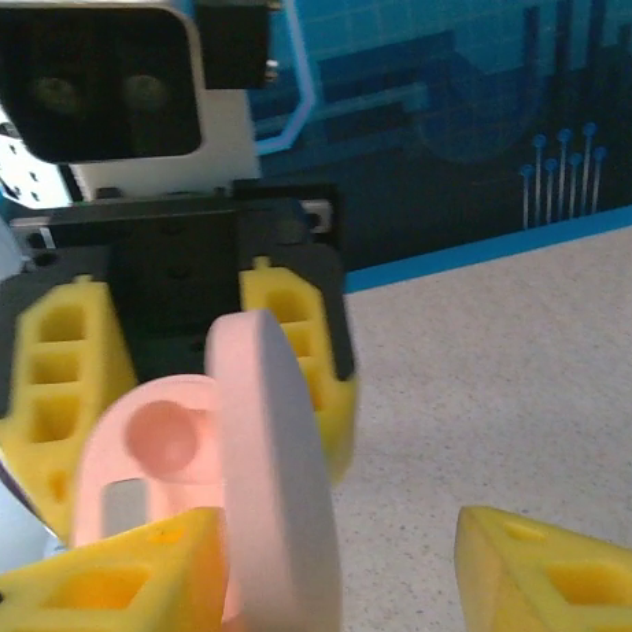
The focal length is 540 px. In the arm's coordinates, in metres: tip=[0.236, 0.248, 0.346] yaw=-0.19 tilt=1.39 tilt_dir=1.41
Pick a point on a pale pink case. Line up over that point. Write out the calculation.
Pale pink case: at (226, 439)
Going straight down, the gripper lands at: (341, 533)
Gap right in the image ≈ -0.013 m
Gap up in the image ≈ 0.000 m
Image right, in the arm's axes = (cos(yaw), sin(yaw)) = (cos(-0.19), sin(-0.19)) = (0.982, -0.189)
Image up, in the arm's axes = (-sin(yaw), cos(yaw)) = (0.189, 0.982)
Move = gap right × image right + gap up × image up = -0.013 × (0.982, -0.189) + 0.000 × (0.189, 0.982) = (-0.013, 0.002) m
New position = tip + move = (0.236, 0.248) + (-0.013, 0.002) = (0.223, 0.250) m
Length of the move = √((-0.013)² + 0.002²) = 0.013 m
Lined up before moving (within 0.02 m)? 0.013 < 0.02, so yes
